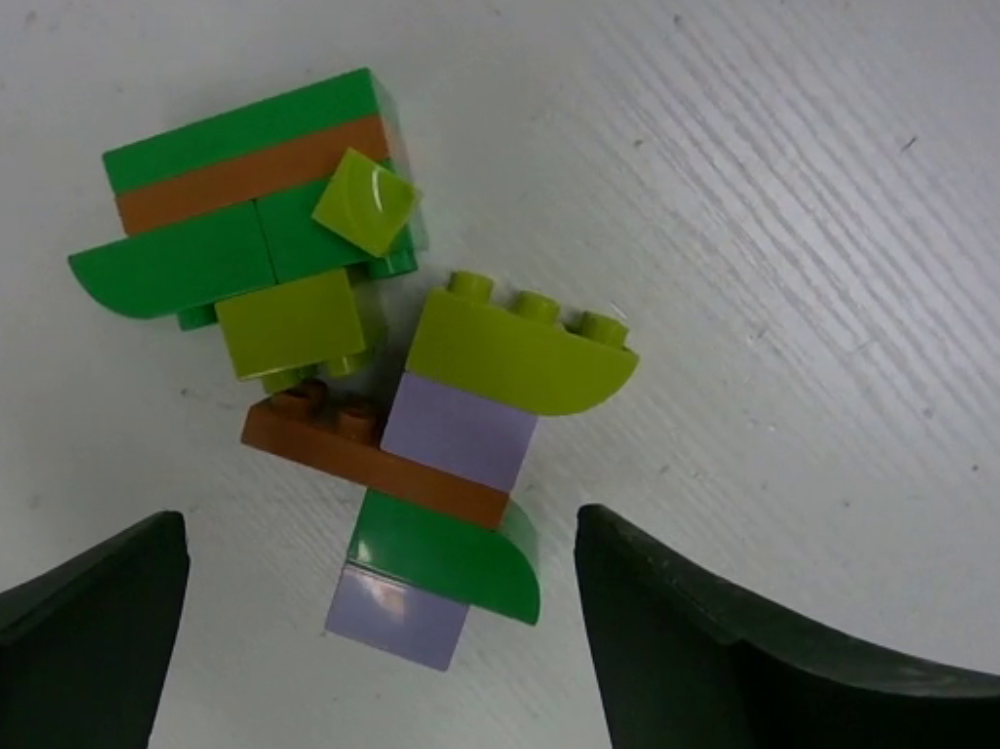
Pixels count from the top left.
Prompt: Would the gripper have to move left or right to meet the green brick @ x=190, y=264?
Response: In the photo, the green brick @ x=190, y=264 is found to the left of the gripper.

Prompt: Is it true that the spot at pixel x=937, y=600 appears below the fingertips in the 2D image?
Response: Yes.

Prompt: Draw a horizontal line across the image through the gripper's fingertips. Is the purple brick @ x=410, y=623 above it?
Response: No.

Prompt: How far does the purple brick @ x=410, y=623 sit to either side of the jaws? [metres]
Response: Taken left-right from the claw, the purple brick @ x=410, y=623 is located 0.006 m right.

